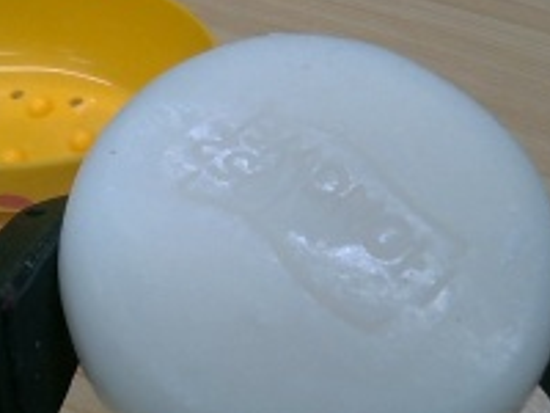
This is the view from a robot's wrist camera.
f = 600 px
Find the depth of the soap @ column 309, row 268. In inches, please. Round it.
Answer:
Around 3 inches.
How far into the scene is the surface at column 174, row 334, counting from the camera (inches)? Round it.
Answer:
That's 3 inches.
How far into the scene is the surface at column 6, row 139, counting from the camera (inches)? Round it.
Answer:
Somewhere near 7 inches.
